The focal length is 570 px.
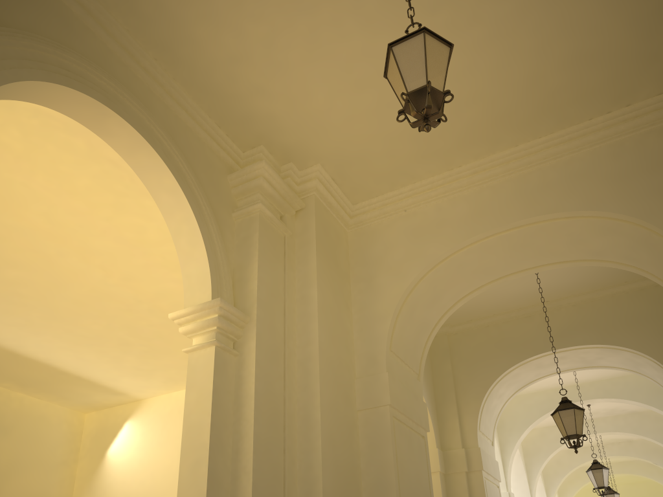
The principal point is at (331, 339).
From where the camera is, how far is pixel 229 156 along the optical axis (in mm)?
7076

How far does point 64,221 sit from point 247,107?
3.70m

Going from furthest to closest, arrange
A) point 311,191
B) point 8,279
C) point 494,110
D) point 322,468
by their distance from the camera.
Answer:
point 8,279, point 311,191, point 494,110, point 322,468

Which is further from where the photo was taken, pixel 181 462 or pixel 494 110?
pixel 494 110

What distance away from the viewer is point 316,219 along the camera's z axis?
7.40m

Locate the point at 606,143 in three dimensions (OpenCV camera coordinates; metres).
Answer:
(3.35, -2.37, 6.89)

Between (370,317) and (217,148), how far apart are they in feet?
9.40

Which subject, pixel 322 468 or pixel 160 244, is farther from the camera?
pixel 160 244

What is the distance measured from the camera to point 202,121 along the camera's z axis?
6.59 meters

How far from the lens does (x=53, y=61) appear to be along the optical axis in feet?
15.7

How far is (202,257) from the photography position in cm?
609

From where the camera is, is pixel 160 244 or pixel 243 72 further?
pixel 160 244

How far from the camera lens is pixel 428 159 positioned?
7414mm

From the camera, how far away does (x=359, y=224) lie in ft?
27.0

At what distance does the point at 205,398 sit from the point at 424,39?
368cm

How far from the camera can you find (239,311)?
6.04 meters

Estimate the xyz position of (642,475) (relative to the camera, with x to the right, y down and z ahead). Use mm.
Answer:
(13117, 5781, 23907)

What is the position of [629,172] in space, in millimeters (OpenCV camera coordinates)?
(3478, -1947, 6628)

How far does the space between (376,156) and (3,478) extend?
12.3 metres

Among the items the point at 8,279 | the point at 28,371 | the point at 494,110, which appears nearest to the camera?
the point at 494,110

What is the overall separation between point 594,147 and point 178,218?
5.06m

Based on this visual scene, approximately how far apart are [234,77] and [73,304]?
20.8 ft

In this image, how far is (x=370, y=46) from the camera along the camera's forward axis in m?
5.89
